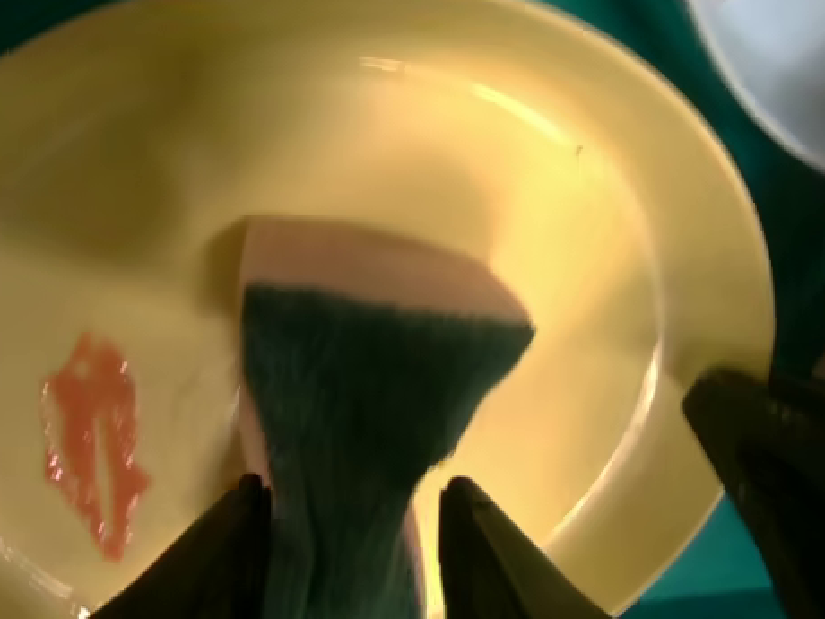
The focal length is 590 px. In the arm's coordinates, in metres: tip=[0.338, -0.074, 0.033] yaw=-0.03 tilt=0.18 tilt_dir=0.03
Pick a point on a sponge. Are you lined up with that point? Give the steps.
Sponge: pixel (354, 386)
Spot straight below the gripper: (348, 495)
Error right in the image ~ 0.001 m
Error up in the image ~ 0.018 m
Image right, in the arm's axes = (cos(yaw), sin(yaw)) = (cos(-0.03), sin(-0.03)) = (1.000, -0.030)
Image up, in the arm's axes = (-sin(yaw), cos(yaw)) = (0.030, 1.000)
Move = error right * image right + error up * image up = 0.001 * (1.000, -0.030) + 0.018 * (0.030, 1.000) = (0.002, 0.018) m
Target = tip + move = (0.338, -0.074) + (0.002, 0.018) = (0.340, -0.056) m
Length of the move = sqrt(0.002**2 + 0.018**2) = 0.018 m
Lined up (within 0.02 m)? 0.018 < 0.02, so yes
